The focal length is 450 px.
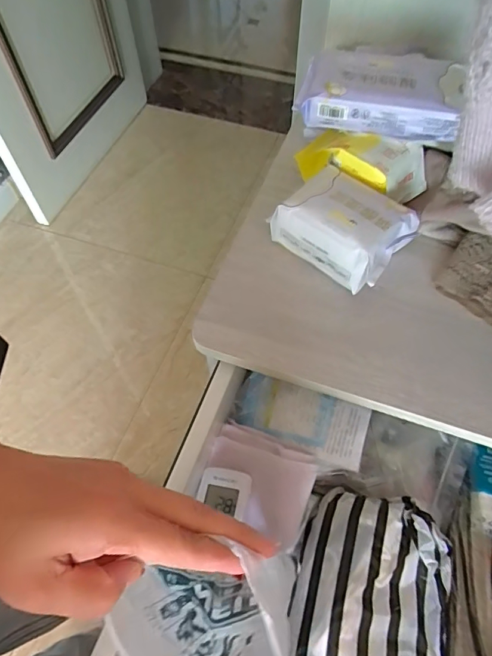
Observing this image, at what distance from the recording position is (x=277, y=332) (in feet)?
1.422

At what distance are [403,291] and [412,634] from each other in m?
0.299

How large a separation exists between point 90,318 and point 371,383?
1141 mm

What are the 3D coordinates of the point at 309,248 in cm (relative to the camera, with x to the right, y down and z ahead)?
(6.4, -7.9, 45.0)

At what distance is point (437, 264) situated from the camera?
0.473 metres

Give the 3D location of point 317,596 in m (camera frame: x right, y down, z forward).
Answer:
(0.059, 0.219, 0.367)

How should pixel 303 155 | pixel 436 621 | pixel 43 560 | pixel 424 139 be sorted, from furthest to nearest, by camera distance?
pixel 303 155
pixel 424 139
pixel 436 621
pixel 43 560

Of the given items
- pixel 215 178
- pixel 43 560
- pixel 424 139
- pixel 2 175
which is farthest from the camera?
pixel 215 178

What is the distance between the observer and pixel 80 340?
1.351m

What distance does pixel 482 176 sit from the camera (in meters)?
0.253

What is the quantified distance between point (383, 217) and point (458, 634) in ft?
1.283

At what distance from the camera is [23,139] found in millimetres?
1431

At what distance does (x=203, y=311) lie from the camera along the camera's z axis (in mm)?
448

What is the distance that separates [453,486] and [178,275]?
118.7 cm

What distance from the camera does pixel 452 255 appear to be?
0.469 meters

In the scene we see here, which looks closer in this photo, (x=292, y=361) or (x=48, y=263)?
(x=292, y=361)

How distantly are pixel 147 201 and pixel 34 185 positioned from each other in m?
0.384

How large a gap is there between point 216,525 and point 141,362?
3.740ft

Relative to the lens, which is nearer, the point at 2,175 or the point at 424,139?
the point at 424,139

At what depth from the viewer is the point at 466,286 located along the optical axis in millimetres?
458

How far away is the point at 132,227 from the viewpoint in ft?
5.168

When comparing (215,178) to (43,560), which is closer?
(43,560)

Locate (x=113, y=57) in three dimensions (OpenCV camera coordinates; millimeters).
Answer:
(-476, -967, 1611)
